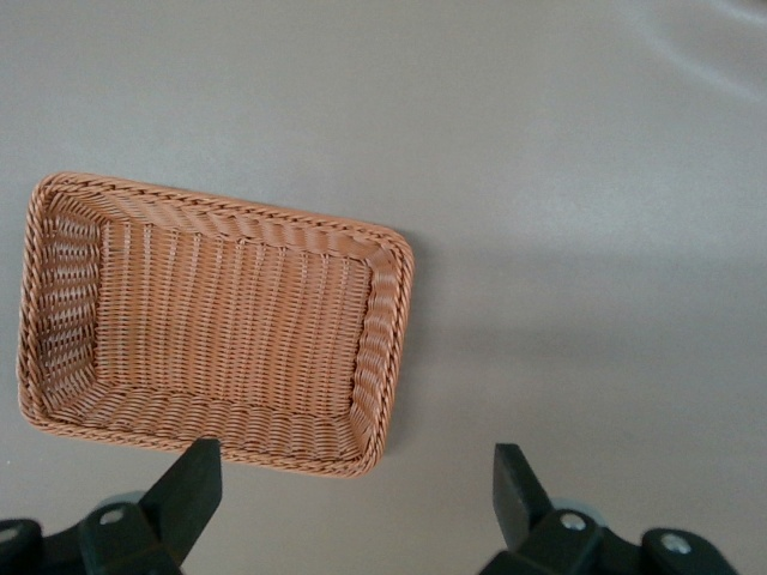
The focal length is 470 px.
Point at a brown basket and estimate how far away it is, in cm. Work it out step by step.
Position in the image: (390, 312)
Edges: (21, 296), (400, 355)
Span in pixels = √((400 − 21)² + (355 − 296)²) = 384 px
True span ≈ 34.4 cm
Depth = focal length × true span / span in pixels = 470 × 34.4 / 384 = 42.1 cm
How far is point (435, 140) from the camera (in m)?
0.471
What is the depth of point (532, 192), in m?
0.483
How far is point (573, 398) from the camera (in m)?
0.517
